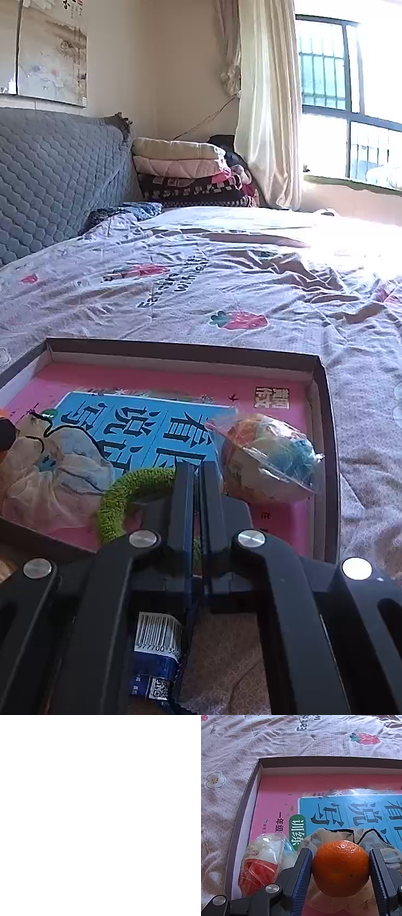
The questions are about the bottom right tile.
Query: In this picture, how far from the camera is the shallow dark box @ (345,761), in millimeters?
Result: 271 mm.
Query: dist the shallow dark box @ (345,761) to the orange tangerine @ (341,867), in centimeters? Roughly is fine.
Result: 21 cm.
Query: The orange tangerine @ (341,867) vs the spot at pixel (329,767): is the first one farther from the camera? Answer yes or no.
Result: No.
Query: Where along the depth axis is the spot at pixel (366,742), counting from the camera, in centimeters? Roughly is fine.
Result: 36 cm.
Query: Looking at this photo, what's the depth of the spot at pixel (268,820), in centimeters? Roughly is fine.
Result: 22 cm.
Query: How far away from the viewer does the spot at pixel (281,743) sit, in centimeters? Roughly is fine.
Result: 35 cm.
